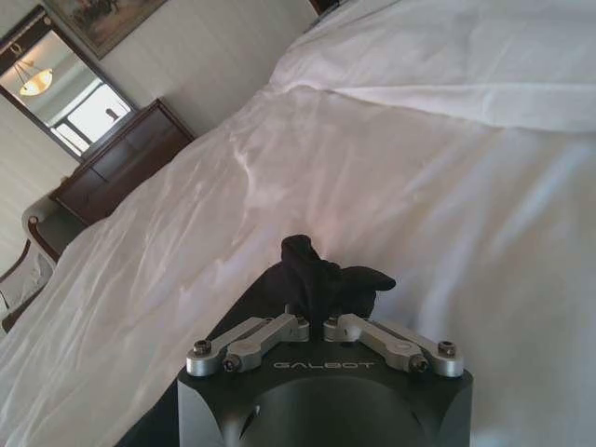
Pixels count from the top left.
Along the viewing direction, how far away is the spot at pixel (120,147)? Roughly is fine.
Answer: Approx. 9 ft
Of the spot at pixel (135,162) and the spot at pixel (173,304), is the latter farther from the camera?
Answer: No
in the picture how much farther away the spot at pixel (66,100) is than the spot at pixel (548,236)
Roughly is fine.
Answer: Approx. 9 ft
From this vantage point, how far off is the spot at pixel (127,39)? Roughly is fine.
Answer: Approx. 10 ft
